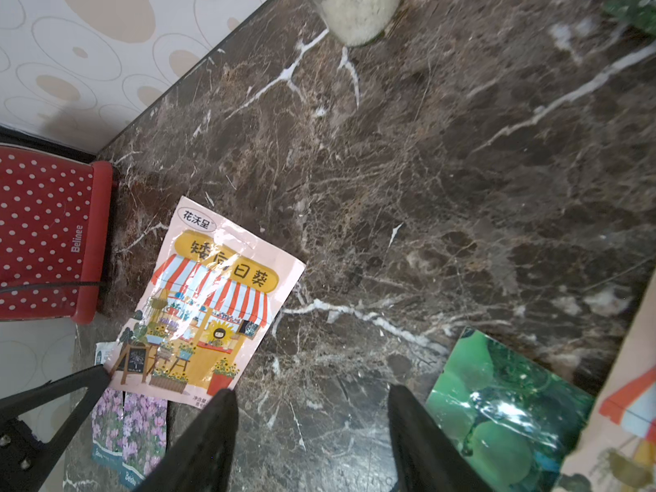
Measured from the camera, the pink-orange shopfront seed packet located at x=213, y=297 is 226mm away.
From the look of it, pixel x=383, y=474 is 187mm from the camera.
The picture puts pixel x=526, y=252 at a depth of 159mm.
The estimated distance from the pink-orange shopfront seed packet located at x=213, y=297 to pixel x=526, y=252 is 220mm.
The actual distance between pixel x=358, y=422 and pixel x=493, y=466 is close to 81mm.
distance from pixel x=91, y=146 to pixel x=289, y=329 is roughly 691mm
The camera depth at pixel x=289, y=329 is 240mm.
